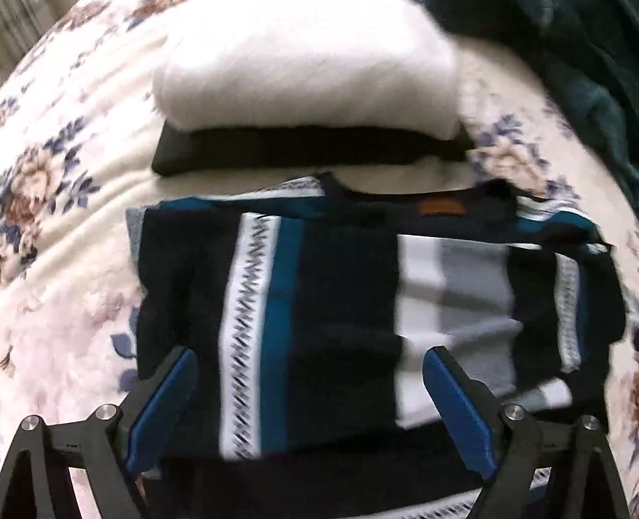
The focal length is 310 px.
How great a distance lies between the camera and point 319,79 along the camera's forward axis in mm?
200

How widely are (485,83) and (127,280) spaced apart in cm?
49.8

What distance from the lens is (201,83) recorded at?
196mm

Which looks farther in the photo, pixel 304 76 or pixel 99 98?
pixel 99 98

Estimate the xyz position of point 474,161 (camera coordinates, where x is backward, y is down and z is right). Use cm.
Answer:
(-28.2, -10.5, 16.6)

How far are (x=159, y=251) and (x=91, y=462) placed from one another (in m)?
0.170

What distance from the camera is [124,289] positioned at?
0.219 m

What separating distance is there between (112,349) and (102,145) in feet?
0.768

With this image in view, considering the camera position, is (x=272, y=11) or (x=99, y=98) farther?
(x=99, y=98)

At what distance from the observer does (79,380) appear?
0.615 feet

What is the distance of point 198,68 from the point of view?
194 mm

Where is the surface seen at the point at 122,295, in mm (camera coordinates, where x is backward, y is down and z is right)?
(-217, 30, -167)

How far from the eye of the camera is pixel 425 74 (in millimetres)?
200

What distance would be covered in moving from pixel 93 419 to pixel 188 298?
13.5cm

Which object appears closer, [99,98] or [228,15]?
[228,15]

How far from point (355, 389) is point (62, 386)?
0.259m

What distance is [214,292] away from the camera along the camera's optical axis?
0.187 metres

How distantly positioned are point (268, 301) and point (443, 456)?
16.6cm

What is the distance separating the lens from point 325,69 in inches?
7.80

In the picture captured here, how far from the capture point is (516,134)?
0.303m

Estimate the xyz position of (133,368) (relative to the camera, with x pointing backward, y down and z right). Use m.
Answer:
(-0.197, 0.087, -0.148)
